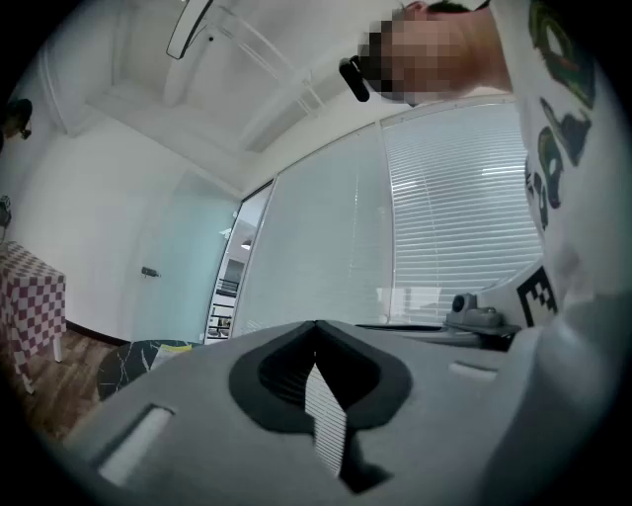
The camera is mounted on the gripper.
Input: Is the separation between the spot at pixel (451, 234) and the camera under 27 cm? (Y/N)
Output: N
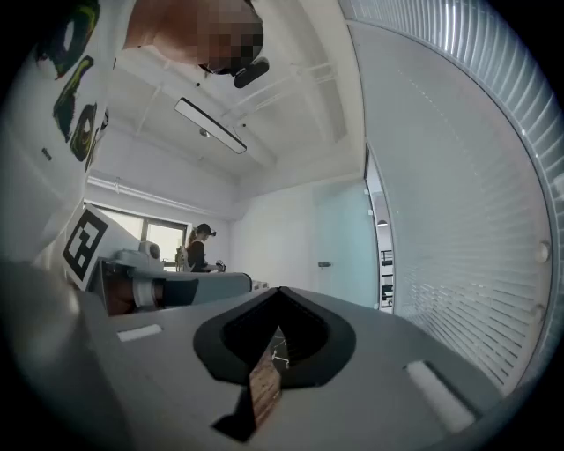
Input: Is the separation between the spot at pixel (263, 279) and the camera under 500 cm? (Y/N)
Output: Y
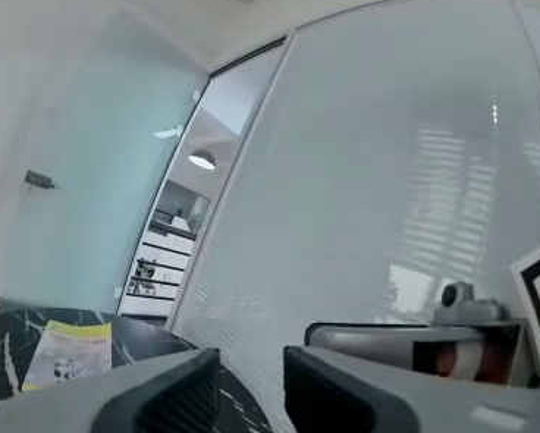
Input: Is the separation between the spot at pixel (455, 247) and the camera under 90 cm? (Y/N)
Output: Y
